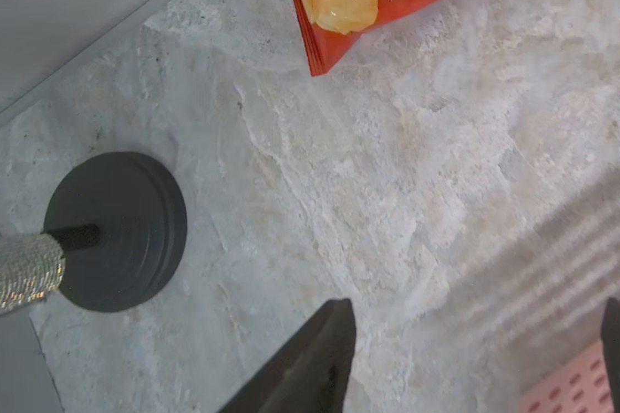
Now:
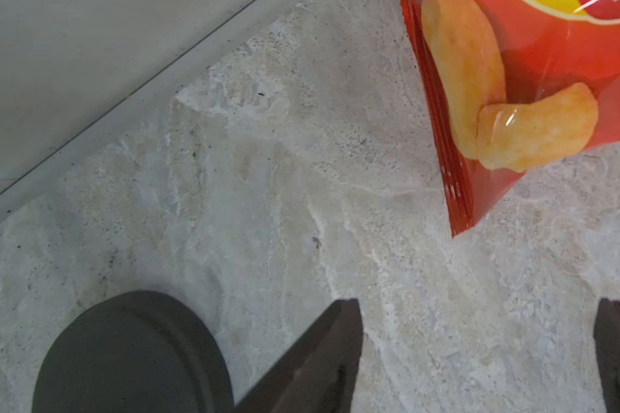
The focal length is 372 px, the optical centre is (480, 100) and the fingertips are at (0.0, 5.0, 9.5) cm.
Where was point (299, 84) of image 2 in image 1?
[228, 9]
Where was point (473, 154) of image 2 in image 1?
[313, 19]
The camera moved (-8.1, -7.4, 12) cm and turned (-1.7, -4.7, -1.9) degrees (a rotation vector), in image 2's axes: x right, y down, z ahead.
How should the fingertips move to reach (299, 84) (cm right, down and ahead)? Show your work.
Match in image 1: (228, 9)
Lens distortion: small, but non-square pixels can throw off triangulation
Depth ≈ 18.2 cm
Right of the camera = (x - centre x) * depth / focal length = (299 - 480) * 18.2 / 372 = -8.9 cm
Down from the camera = (y - centre y) * depth / focal length = (84 - 100) * 18.2 / 372 = -0.8 cm
Offset = (right, down, depth) - fingertips = (-8.9, -0.8, 18.2) - (0.0, 5.0, 9.5) = (-8.9, -5.8, 8.7) cm
Between the fingers? no
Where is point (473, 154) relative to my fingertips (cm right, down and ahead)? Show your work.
Match in image 1: (313, 19)
Lens distortion: small, but non-square pixels can throw off triangulation
Depth ≈ 11.6 cm
Right of the camera = (x - centre x) * depth / focal length = (473 - 480) * 11.6 / 372 = -0.2 cm
Down from the camera = (y - centre y) * depth / focal length = (154 - 100) * 11.6 / 372 = 1.7 cm
Offset = (right, down, depth) - fingertips = (-0.2, 1.7, 11.6) - (0.0, 5.0, 9.5) = (-0.2, -3.3, 2.1) cm
Between the fingers? no
